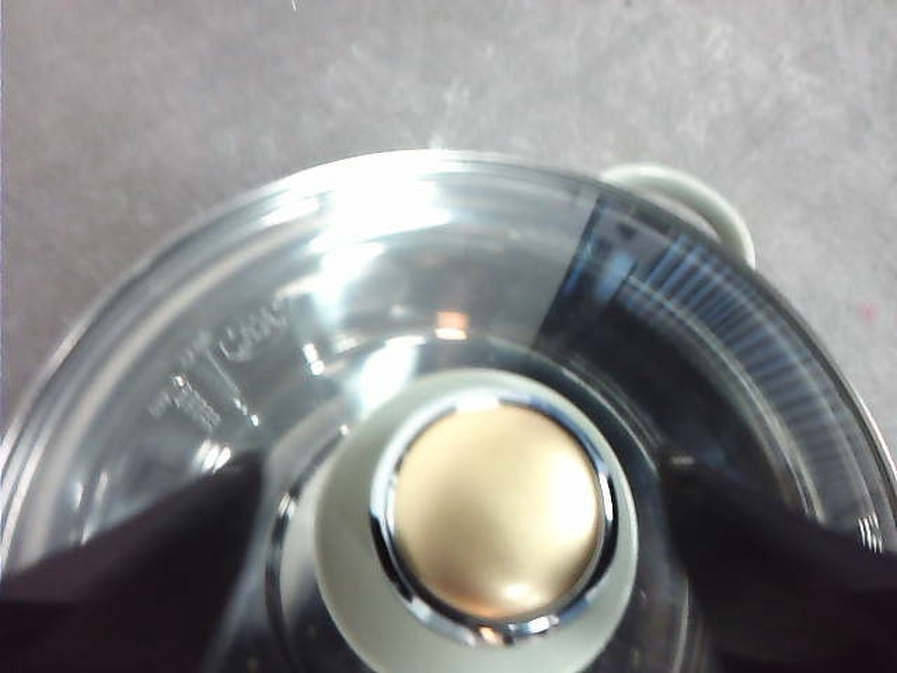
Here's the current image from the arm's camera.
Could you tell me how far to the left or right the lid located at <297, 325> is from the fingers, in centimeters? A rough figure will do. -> 6 to the left
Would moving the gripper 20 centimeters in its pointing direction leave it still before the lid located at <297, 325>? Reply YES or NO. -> NO.
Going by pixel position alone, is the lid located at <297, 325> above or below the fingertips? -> Above.
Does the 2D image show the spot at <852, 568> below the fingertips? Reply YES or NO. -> YES.
